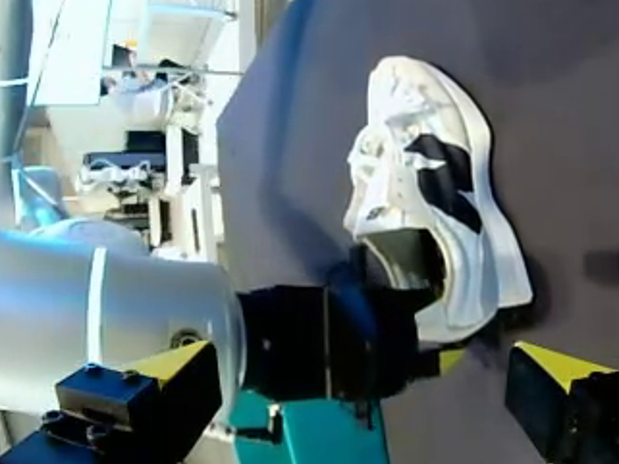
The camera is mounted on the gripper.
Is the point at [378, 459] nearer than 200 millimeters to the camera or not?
no
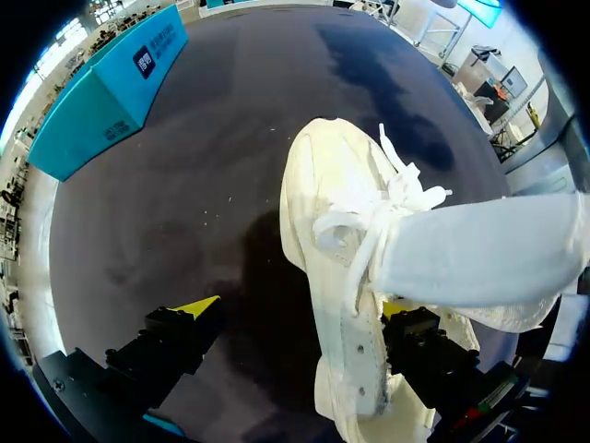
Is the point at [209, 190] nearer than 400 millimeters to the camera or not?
yes
